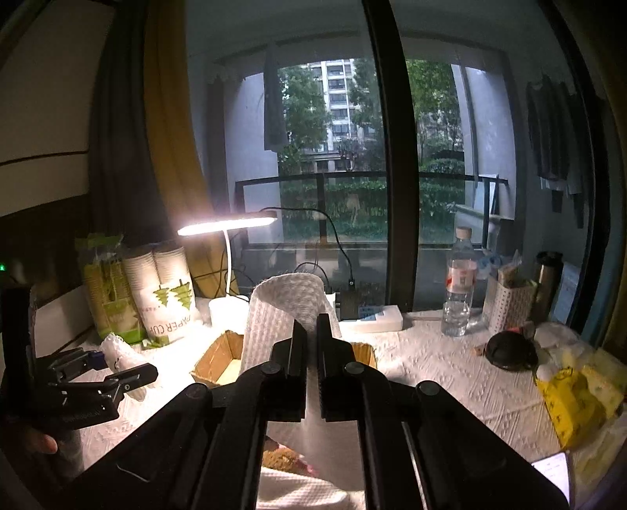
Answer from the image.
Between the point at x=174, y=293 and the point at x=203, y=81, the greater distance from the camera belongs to the point at x=203, y=81.
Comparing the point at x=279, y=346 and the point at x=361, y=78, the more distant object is the point at x=361, y=78.
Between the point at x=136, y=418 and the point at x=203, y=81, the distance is 85.0 cm.
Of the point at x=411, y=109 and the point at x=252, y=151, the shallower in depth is the point at x=411, y=109.
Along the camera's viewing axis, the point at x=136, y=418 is 24.2 cm out.
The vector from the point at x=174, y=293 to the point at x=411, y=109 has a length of 67.2 cm.
